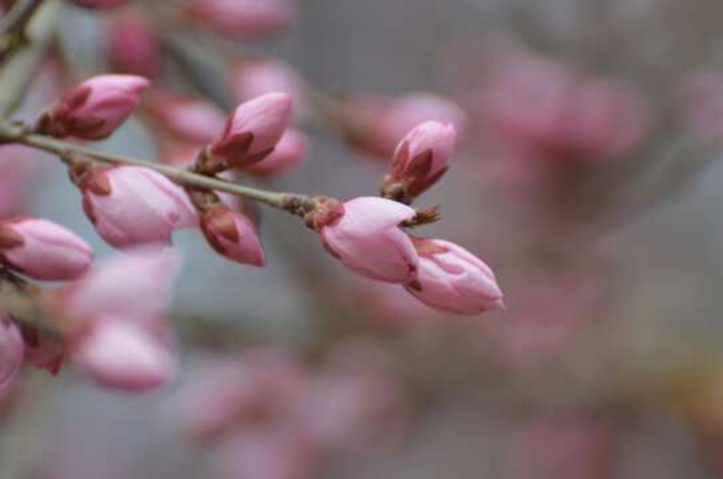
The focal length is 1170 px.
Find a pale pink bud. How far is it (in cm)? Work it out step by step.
Location: (123, 289)
Edges: (60, 306), (177, 272)
Size in pixels = sqrt((177 - 60)**2 + (306 - 272)**2) = 122 px
Real size ~ 1.6 cm
Distance = focal length * real size / size in pixels = 1170 * 1.6 / 122 = 15.3 cm
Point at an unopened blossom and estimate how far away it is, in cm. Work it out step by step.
Location: (135, 205)
Edges: (83, 193), (197, 221)
Size in pixels = sqrt((197 - 83)**2 + (221 - 193)**2) = 117 px
Real size ~ 1.2 cm
Distance = focal length * real size / size in pixels = 1170 * 1.2 / 117 = 12.0 cm
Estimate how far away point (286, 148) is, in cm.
15.1
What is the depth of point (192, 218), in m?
0.12
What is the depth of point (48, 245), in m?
0.12
